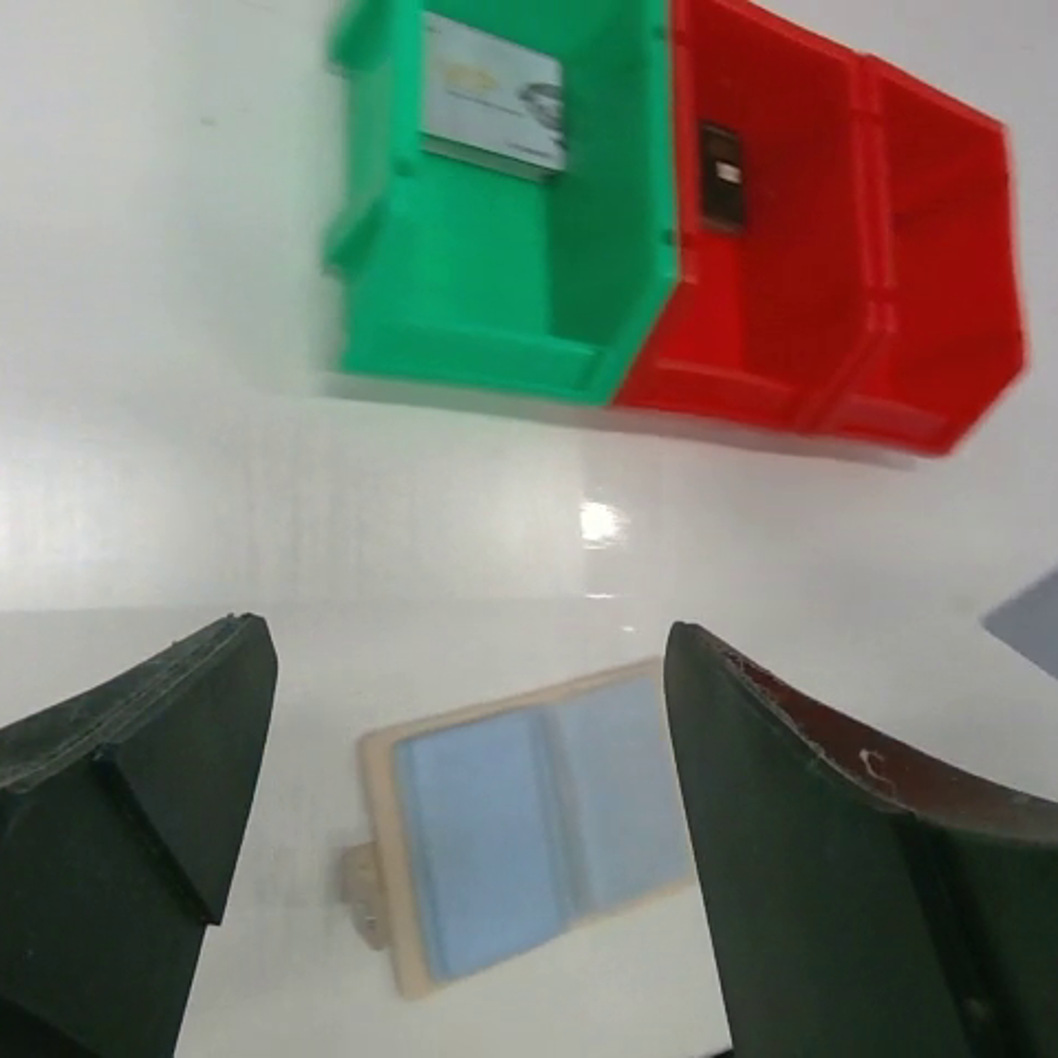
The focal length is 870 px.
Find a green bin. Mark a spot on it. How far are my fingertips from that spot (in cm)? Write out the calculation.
Where the fingertips would meet: at (465, 631), depth ≈ 15.0 cm
Green bin: at (494, 281), depth ≈ 38.4 cm
Forward = object depth - fingertip depth = 38.4 - 15.0 = 23.4 cm
Right of the fingertips ≈ 0.6 cm
Down from the fingertips ≈ -13.0 cm
Total distance = √(forward² + right² + down²) = √(23.4² + 0.6² + (-13.0)²) = 26.8 cm
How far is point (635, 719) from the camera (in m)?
0.40
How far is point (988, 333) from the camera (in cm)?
46.2
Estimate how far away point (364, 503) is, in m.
0.35
